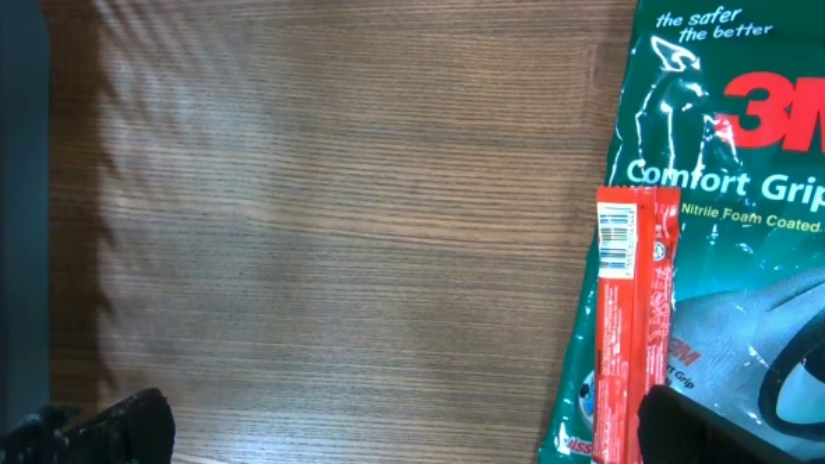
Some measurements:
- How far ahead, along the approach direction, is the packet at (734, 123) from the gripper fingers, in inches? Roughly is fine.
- Approx. 5 inches.
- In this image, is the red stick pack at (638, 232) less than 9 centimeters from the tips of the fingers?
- no
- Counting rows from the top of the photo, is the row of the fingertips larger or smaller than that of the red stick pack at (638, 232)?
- The row number is larger for the fingertips.
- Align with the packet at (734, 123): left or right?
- Should be right.
